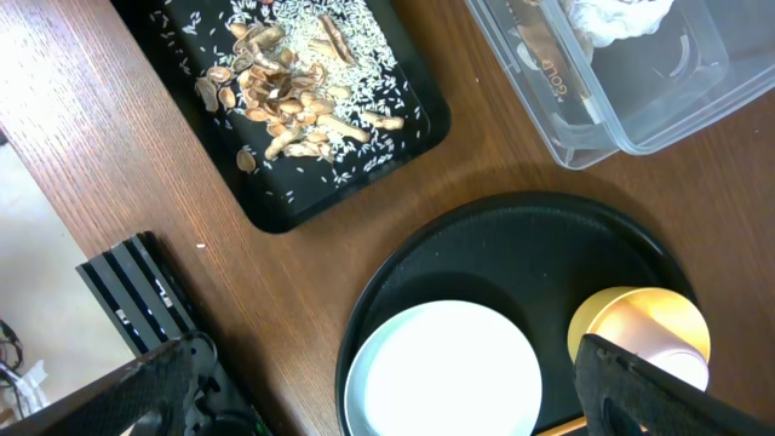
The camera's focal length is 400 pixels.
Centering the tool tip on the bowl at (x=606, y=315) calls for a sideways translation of 19 centimetres right.
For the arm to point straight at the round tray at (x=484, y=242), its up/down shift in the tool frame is 11 centimetres down.
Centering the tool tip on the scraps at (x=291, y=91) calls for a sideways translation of 8 centimetres left.
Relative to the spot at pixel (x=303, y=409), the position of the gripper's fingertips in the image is higher.
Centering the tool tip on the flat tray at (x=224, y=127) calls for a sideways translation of 14 centimetres left.
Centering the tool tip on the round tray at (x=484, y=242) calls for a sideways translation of 9 centimetres right.
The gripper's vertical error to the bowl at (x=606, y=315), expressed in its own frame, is 16 centimetres down.
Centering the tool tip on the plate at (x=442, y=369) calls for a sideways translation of 5 centimetres right.
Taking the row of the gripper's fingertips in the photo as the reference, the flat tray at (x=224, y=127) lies above it.
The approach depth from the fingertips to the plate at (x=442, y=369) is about 21 centimetres.
